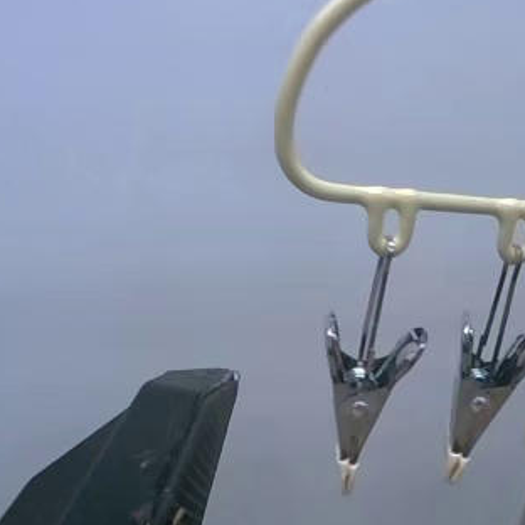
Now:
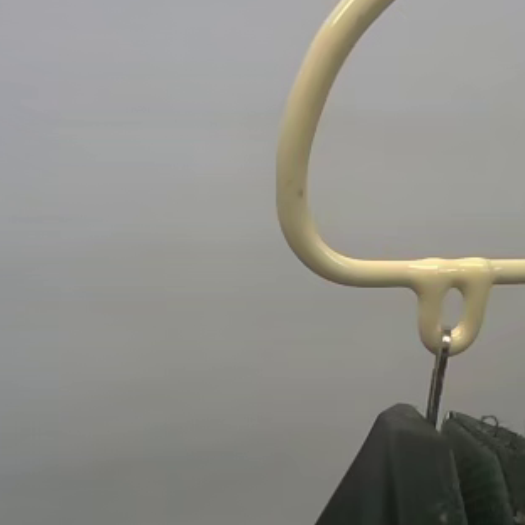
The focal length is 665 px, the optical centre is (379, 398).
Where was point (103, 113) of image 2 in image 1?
[122, 149]
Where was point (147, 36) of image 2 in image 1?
[164, 78]
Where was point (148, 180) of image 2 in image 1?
[164, 211]
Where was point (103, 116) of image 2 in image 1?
[122, 152]
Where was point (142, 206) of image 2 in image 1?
[158, 235]
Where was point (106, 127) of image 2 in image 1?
[125, 162]
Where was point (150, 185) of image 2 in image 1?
[166, 216]
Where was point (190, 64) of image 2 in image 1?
[204, 103]
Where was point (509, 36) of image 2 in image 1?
[500, 72]
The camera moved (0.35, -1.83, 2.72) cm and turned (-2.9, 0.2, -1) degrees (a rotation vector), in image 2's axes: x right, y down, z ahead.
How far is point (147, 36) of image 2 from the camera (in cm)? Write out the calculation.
In image 1: (164, 78)
Lens distortion: too large to triangulate
Estimated depth ≈ 53.8 cm
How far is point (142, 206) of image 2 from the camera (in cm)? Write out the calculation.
In image 1: (158, 235)
Lens distortion: small
With the camera's turn undone = (158, 235) rotated by (2.9, -0.2, 1) degrees = (156, 195)
Shift in x = 156 - 142 = 14 px
Pixels from centre = 156 - 379 = -223 px
Depth = (focal length * move right - pixels from centre * move ahead) / shift = (665 * 0.35 - (-223) * 2.72) / 14 = (232.75 - (-606.56)) / 14 = 839.31 / 14 = 60.0 cm
